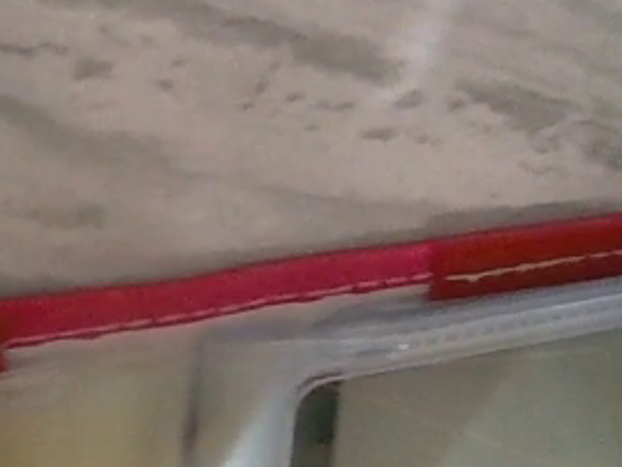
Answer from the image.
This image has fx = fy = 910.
Depth reading at the point at (604,33)?
a. 0.09 m
b. 0.16 m
c. 0.05 m
d. 0.03 m
a.
Of the point at (579,336) and the point at (75,463), which has the smaller depth?
a. the point at (75,463)
b. the point at (579,336)
a.
Find out if the point at (454,350) is farther than 0.07 m from the camera
a. No
b. Yes
b.
What depth does the camera see the point at (553,195) at?
a. 0.22 m
b. 0.10 m
b.
